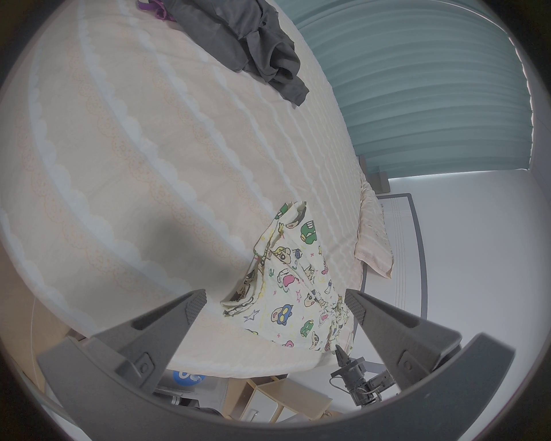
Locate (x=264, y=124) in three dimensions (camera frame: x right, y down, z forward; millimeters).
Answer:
(-17, -166, 231)

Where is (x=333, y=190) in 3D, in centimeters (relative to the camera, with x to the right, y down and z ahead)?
(19.7, -10.1, 48.0)

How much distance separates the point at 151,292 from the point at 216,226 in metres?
0.094

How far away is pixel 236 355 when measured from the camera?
0.158m

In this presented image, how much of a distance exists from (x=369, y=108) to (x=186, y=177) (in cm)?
158.5

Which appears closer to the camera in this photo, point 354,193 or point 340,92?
point 354,193

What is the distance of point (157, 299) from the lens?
0.104 m

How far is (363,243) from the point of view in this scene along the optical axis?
0.750 m

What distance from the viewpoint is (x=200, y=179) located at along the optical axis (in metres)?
0.148

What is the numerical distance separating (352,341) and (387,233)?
85.6cm

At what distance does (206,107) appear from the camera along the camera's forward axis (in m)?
0.148

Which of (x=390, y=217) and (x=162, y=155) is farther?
(x=390, y=217)

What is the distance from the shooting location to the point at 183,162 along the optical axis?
133 mm

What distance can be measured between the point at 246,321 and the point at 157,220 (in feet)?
0.494

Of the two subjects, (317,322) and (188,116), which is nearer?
(188,116)

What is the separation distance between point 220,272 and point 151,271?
0.242ft

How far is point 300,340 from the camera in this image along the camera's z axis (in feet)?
0.869

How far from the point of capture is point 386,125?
103.6 cm

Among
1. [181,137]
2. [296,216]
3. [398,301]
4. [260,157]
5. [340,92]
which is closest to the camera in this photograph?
[181,137]

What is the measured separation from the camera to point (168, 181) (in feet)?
0.398

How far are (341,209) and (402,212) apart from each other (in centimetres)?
104.6

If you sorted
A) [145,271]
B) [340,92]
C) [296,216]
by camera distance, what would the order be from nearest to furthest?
1. [145,271]
2. [296,216]
3. [340,92]

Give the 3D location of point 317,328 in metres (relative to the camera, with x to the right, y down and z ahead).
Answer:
(0.114, 0.283, 0.332)
